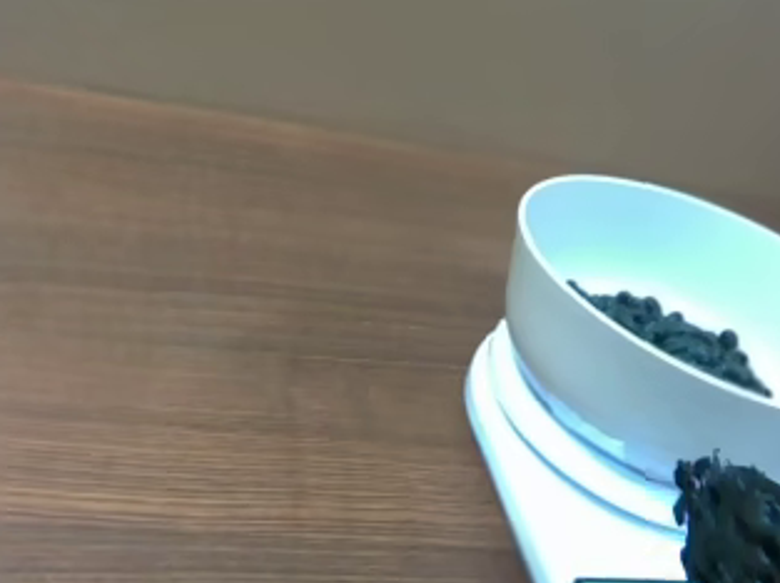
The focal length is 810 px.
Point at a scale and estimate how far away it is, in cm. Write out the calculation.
Location: (589, 511)
Edge pixels: (511, 529), (646, 477)
Size in pixels = sqrt((646 - 511)^2 + (529 - 477)^2) = 145 px
True size: about 5.5 cm
Depth = focal length * true size / size in pixels = 810 * 5.5 / 145 = 30.7 cm
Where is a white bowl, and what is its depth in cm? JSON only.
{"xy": [616, 235], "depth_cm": 40.9}
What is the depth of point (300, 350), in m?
0.391
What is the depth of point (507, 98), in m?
0.649
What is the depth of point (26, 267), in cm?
39.7
